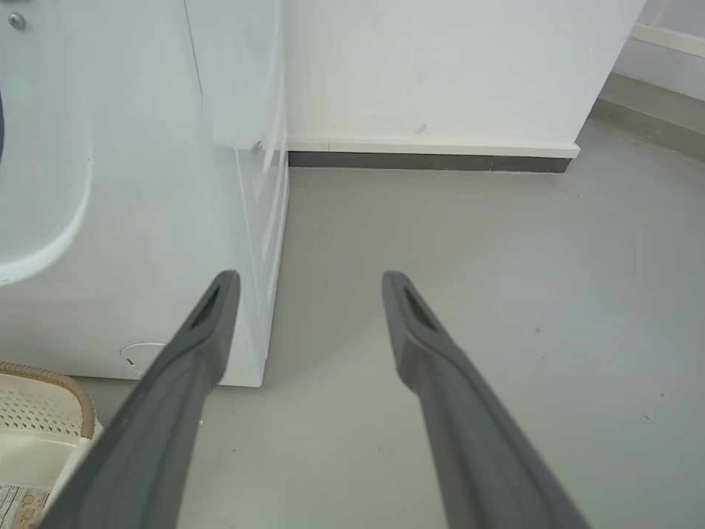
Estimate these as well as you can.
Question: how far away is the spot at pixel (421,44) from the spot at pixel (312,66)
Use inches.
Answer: 8.5 inches

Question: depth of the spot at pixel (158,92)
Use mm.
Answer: 186 millimeters

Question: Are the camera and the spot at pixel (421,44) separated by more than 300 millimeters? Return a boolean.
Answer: true

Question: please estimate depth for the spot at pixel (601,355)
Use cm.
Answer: 59.9 centimeters

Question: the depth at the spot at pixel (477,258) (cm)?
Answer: 72.4 centimeters

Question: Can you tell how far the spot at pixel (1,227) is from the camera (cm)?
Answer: 27.5 centimeters

